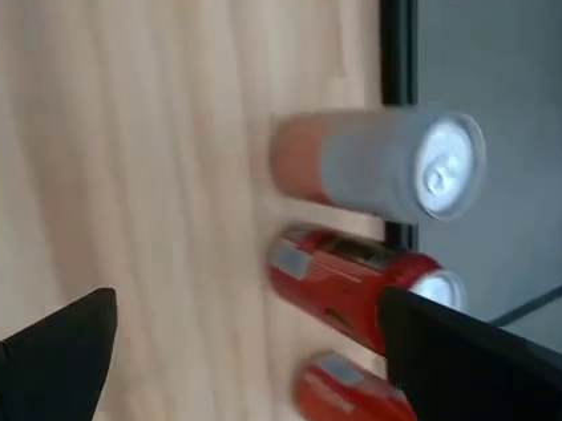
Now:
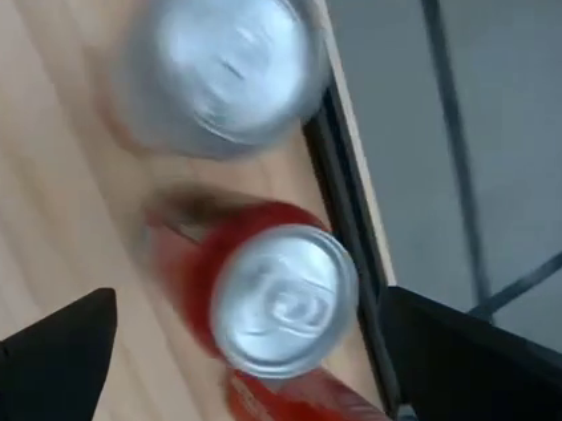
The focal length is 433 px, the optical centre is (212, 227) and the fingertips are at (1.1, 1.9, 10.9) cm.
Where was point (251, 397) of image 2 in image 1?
[324, 388]
